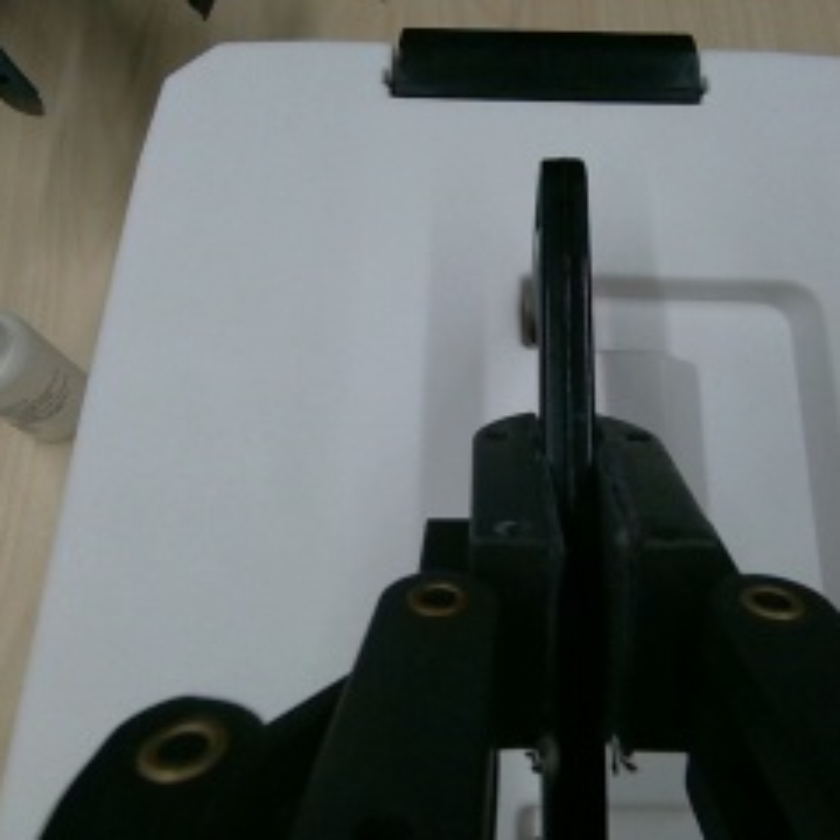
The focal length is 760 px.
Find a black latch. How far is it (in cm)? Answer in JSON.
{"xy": [547, 68], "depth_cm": 17.1}
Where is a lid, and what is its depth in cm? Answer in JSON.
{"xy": [302, 351], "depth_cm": 14.8}
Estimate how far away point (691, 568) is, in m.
0.073
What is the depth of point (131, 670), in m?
0.126
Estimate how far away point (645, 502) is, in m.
0.080
